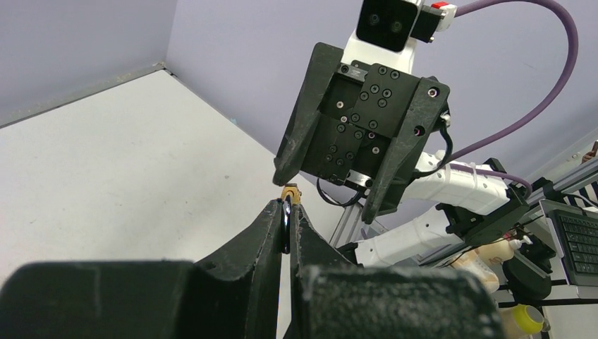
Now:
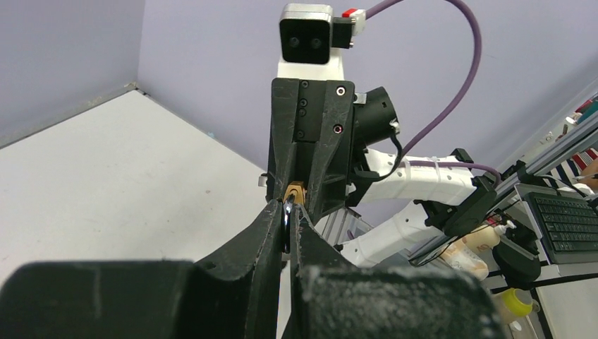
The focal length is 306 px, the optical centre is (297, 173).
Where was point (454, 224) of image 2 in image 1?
[477, 234]
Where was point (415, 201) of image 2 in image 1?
[437, 207]
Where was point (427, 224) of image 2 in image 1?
[448, 231]
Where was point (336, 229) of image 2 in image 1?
[349, 227]
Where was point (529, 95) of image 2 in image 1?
[566, 109]
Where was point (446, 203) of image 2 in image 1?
[475, 212]
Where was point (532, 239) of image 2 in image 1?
[546, 256]
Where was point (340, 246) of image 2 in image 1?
[354, 245]
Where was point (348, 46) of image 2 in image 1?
moved
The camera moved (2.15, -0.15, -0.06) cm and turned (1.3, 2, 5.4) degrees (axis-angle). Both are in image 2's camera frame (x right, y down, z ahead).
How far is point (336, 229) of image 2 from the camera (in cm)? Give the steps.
Same point in image 1: (349, 227)
Lens distortion: small
With the camera's turn undone = (349, 227) rotated by (-1.3, -2, -5.4) degrees = (343, 229)
Shift in x = 343 - 336 = 7 px, too small to triangulate
Depth by eye ~ 88.3 cm
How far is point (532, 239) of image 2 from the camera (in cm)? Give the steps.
Same point in image 1: (546, 256)
Lens distortion: small
With the camera's turn undone = (546, 256) rotated by (-1.3, -2, -5.4) degrees = (537, 238)
Shift in x = 537 - 532 = 5 px, too small to triangulate
Depth by eye ~ 128.7 cm
